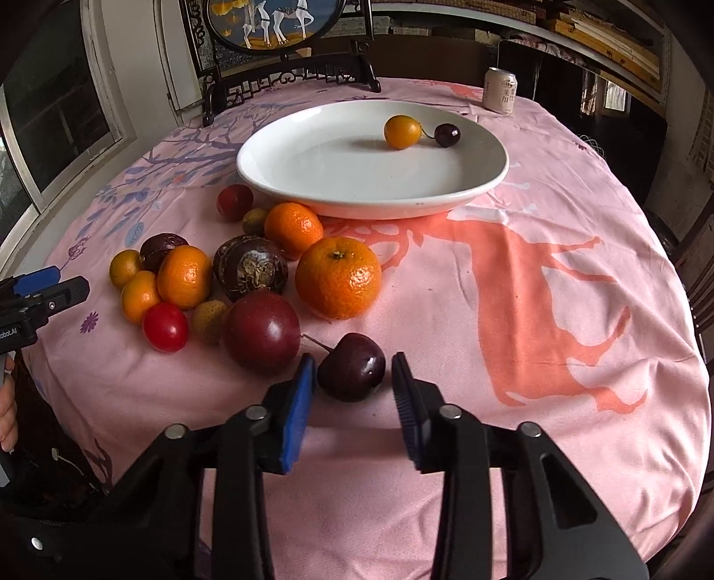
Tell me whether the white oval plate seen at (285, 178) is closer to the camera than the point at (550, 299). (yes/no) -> No.
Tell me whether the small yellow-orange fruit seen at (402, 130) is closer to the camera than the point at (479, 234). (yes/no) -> No.
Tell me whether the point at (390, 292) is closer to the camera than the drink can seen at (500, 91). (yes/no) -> Yes.
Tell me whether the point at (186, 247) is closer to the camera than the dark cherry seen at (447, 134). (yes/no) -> Yes.
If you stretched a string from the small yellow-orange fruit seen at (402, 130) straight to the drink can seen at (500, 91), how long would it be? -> Approx. 32.1 cm.
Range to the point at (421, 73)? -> Approx. 88.4 cm.
